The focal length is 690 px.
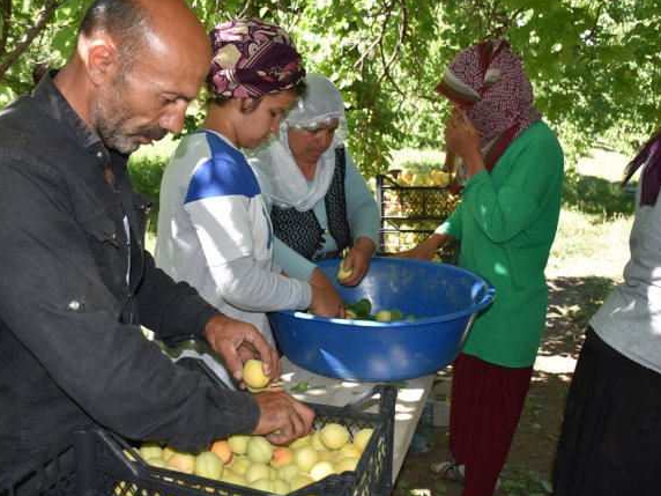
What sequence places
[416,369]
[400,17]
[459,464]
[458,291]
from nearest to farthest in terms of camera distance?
[416,369] < [458,291] < [459,464] < [400,17]

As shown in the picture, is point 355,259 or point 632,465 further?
point 355,259

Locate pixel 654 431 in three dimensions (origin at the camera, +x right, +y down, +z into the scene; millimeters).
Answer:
(1028, 583, 2223)

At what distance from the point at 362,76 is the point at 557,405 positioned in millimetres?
3331

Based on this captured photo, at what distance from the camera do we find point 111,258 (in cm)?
154

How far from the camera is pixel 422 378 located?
2398 millimetres

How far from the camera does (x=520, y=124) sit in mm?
2960

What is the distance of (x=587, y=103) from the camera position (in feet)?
41.9

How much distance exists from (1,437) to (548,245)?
237cm

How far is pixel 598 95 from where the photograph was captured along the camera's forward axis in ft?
20.3

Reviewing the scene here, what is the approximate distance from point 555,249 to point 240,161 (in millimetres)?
8391

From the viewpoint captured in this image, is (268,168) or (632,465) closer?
(632,465)

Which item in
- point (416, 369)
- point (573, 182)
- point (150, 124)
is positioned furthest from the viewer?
point (573, 182)

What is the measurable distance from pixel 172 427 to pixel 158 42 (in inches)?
31.6

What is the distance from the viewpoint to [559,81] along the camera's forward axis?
420 inches

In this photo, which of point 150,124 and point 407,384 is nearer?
point 150,124

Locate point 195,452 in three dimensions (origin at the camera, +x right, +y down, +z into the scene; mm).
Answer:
(-305, 462, 1553)

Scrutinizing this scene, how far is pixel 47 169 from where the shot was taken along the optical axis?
134cm

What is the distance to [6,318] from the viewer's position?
1.27 m

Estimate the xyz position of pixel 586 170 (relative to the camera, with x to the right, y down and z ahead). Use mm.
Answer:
(7085, -2148, 19242)

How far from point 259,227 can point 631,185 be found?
13.9m

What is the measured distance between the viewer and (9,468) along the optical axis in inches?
57.3

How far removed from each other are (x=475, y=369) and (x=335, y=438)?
1.71 meters
